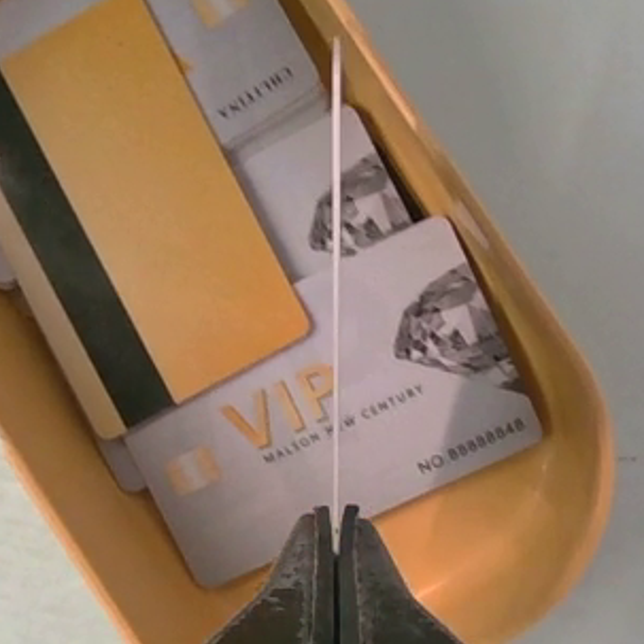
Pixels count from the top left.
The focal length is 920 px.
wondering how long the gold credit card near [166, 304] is 0.084 m
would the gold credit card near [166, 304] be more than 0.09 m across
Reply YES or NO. NO
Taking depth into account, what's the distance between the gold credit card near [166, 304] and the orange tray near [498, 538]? 0.090 m
